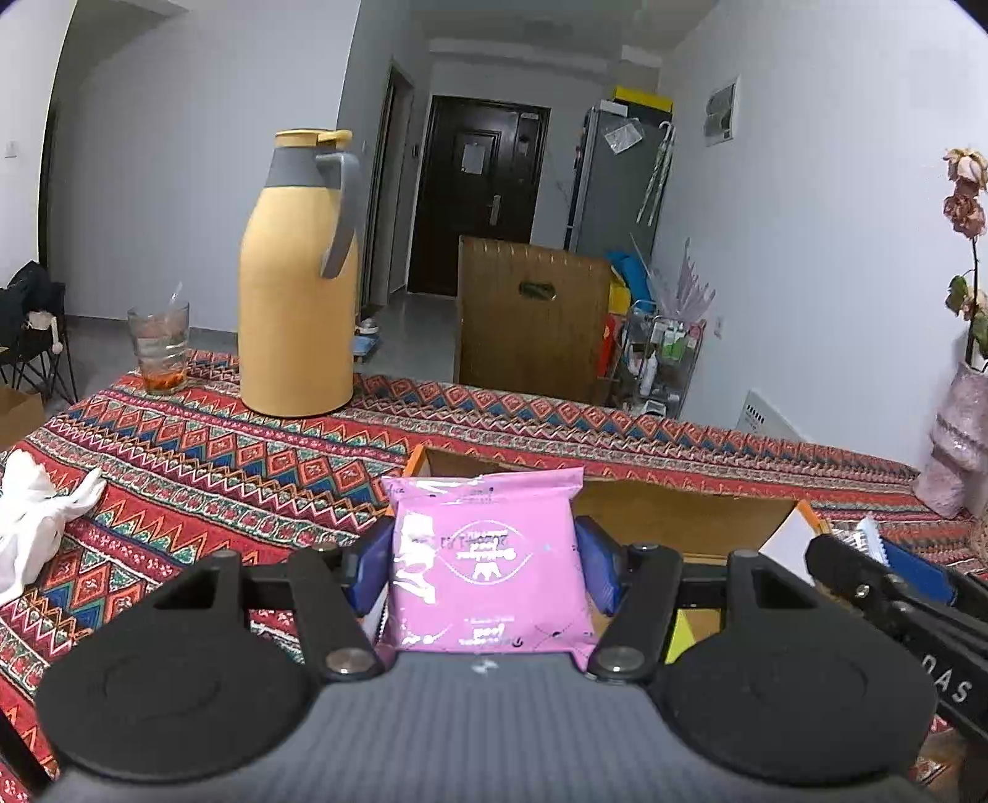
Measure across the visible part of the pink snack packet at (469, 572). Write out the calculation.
True span ≈ 5.3 cm
Endpoints: (391, 577), (582, 566)
Span in pixels = √((582 - 391)² + (577 - 566)²) = 191 px
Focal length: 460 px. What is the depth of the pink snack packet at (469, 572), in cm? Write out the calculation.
Depth = focal length × true span / span in pixels = 460 × 5.3 / 191 = 12.8 cm
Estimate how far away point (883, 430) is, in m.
0.770
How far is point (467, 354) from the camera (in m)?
1.091
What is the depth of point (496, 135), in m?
4.014
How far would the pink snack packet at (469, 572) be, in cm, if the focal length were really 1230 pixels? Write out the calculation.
Depth = focal length × true span / span in pixels = 1230 × 5.3 / 191 = 34.1 cm
